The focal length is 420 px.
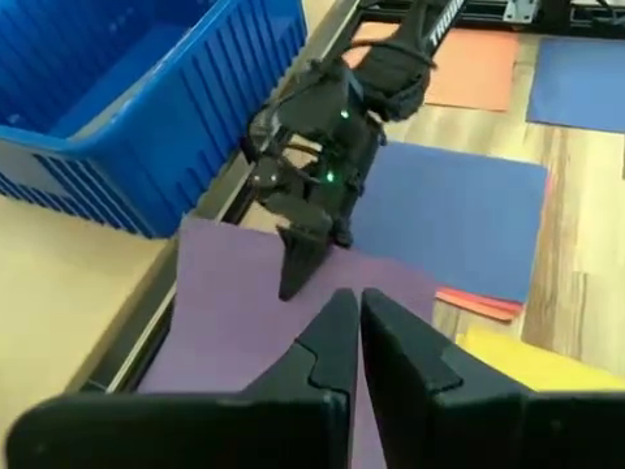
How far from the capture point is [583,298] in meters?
0.481

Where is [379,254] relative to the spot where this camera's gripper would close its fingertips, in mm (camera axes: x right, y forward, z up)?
(77, 455, -7)

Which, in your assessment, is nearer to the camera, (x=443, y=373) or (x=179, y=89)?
(x=443, y=373)

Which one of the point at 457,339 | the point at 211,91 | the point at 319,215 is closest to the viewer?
the point at 319,215

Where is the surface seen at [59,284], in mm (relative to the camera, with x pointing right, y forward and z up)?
(-366, 615, -73)

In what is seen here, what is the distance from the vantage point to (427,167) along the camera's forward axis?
637 mm

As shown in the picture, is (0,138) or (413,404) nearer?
(413,404)

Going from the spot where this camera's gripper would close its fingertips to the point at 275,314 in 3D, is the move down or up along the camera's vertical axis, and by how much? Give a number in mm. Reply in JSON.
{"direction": "down", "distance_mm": 71}

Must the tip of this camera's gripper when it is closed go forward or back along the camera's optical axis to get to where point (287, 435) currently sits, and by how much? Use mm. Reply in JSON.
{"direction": "back", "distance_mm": 74}

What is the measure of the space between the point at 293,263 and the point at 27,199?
530 millimetres

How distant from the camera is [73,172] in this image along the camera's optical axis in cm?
52.9

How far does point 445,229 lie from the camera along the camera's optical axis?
0.567 m

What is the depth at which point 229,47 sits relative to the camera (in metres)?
0.616

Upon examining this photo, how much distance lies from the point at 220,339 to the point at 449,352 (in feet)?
1.574

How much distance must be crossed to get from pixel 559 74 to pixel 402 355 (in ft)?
2.649

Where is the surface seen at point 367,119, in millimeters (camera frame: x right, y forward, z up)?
(58, 437, 119)

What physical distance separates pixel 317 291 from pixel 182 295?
0.601 feet

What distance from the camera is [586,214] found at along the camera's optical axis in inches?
21.38

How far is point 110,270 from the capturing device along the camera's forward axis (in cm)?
61.3

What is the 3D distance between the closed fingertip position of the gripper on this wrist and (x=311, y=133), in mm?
303

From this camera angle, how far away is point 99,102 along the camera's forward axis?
34.40 inches

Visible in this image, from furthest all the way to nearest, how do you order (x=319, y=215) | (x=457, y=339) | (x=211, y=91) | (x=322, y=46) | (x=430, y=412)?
(x=322, y=46) → (x=211, y=91) → (x=457, y=339) → (x=319, y=215) → (x=430, y=412)

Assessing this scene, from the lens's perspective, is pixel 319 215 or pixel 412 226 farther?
pixel 412 226

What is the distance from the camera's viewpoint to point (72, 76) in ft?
2.828

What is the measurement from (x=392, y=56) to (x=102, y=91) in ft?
2.299

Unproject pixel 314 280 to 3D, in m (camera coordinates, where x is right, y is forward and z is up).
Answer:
(0.002, 0.451, -0.049)

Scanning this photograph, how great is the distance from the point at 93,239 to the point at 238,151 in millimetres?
266
